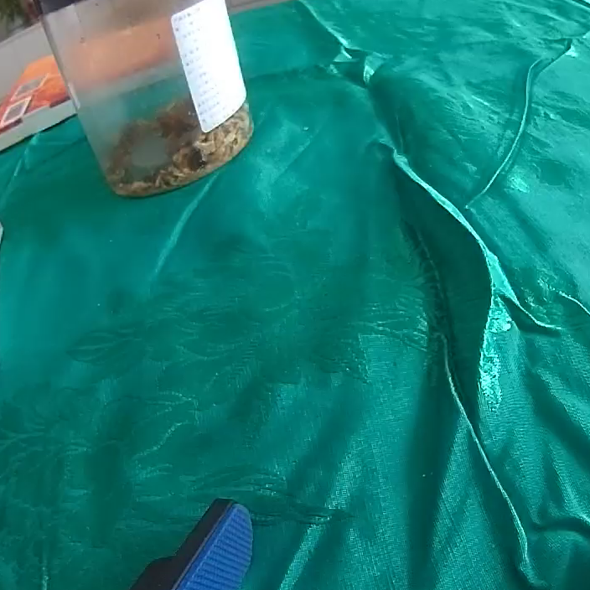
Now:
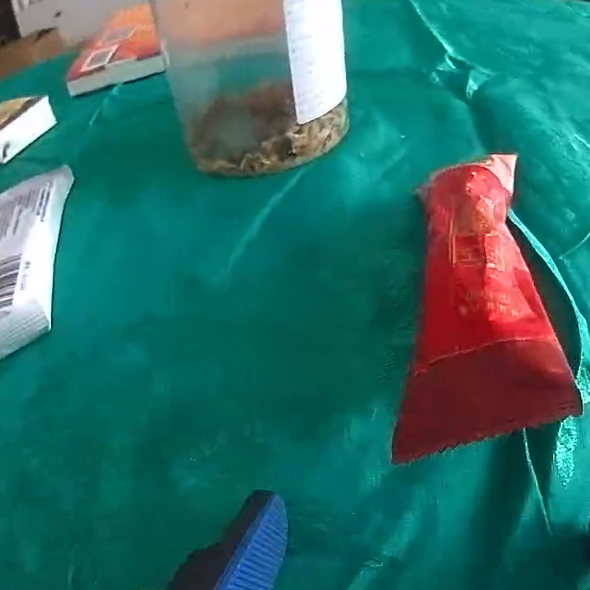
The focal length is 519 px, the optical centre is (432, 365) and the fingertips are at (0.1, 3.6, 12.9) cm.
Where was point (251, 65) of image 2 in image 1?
[157, 91]
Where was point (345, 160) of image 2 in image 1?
[253, 159]
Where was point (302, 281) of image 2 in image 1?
[223, 273]
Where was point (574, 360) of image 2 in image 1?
[488, 294]
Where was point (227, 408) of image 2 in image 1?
[167, 401]
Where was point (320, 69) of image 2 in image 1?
[216, 77]
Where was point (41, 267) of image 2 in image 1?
out of view
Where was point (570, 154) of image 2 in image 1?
[467, 113]
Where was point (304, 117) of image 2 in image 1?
[208, 125]
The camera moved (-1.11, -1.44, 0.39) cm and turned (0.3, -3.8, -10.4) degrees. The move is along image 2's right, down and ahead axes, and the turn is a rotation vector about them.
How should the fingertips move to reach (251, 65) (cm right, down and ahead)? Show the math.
In image 1: (157, 91)
Lens distortion: too large to triangulate
Depth ≈ 16.8 cm
Right of the camera ≈ -7.0 cm
Down from the camera ≈ -11.6 cm
From the fingertips = (right, down, depth) − fingertips = (-7.0, -11.6, 16.8) − (0.1, 3.6, 12.9) = (-7.1, -15.2, 3.9) cm
Would the fingertips close on that exact spot? no
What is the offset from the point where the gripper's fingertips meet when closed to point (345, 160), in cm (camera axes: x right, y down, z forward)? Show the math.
In image 1: (253, 159)
Lens distortion: too large to triangulate
Depth ≈ 21.4 cm
Right of the camera ≈ -3.8 cm
Down from the camera ≈ -9.0 cm
From the fingertips = (right, down, depth) − fingertips = (-3.8, -9.0, 21.4) − (0.1, 3.6, 12.9) = (-3.9, -12.6, 8.5) cm
Would the fingertips close on that exact spot? no
